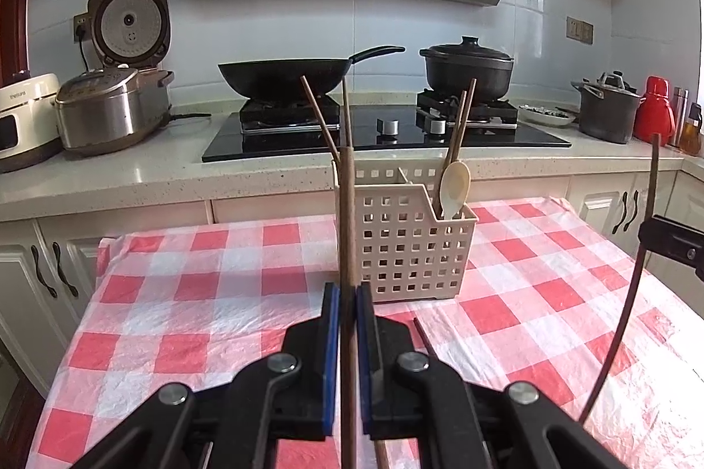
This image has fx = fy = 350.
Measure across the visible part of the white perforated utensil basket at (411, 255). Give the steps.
True span ≈ 16.1 cm
Opposite edges: (416, 159), (416, 299)
Span in pixels = 299 - 159 = 140 px
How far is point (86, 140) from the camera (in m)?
0.618
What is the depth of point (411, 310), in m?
0.383
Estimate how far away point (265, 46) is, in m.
0.980
